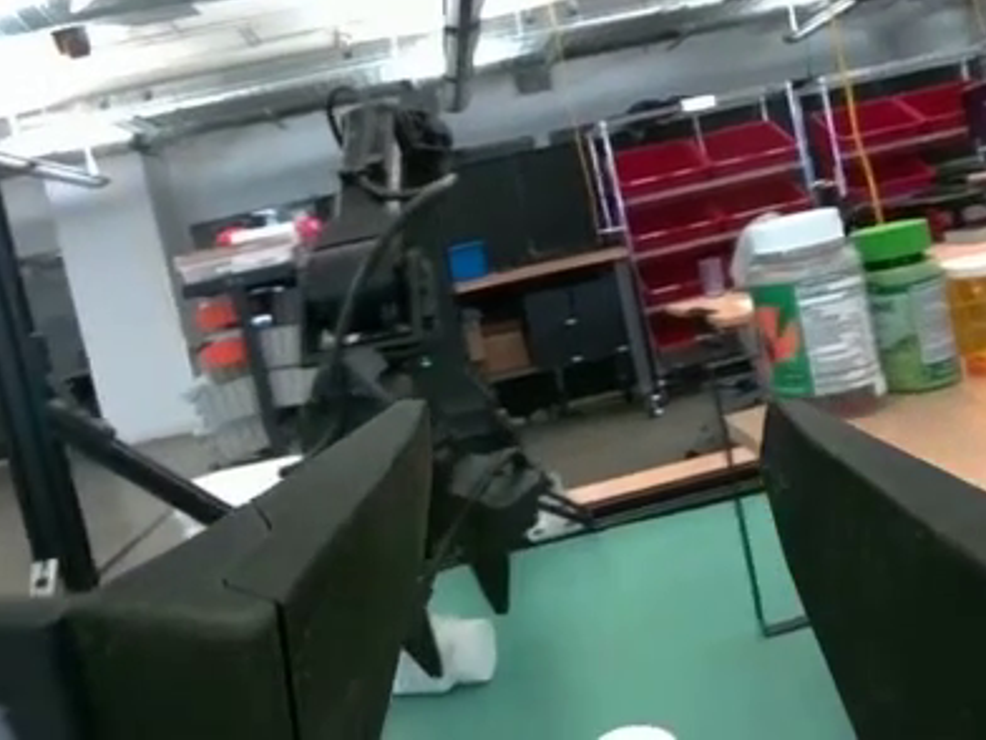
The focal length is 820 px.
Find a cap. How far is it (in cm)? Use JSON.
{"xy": [896, 240], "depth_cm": 45.9}
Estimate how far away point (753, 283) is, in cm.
46.2
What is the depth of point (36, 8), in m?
3.788
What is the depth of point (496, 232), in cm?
442.9
